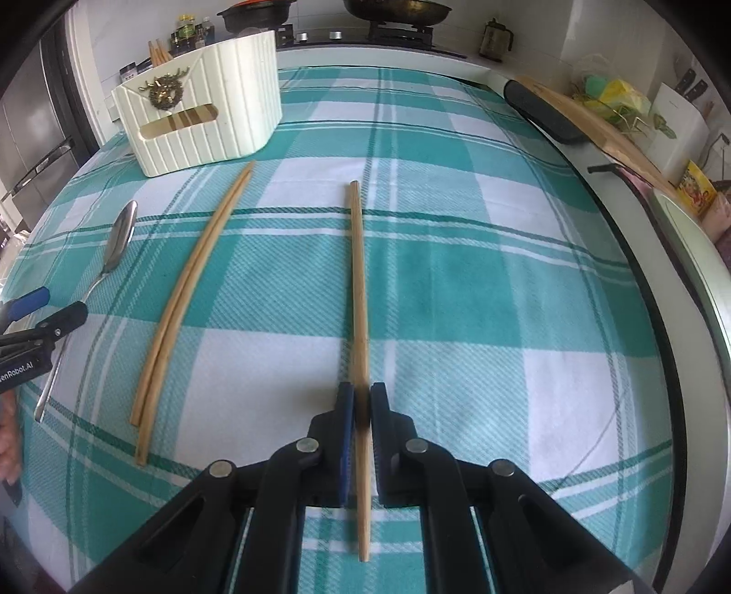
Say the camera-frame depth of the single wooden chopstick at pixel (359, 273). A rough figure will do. ~15 cm
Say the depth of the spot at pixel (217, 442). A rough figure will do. ~11 cm
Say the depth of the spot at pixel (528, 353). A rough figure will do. ~14 cm
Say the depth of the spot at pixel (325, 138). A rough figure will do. ~24 cm
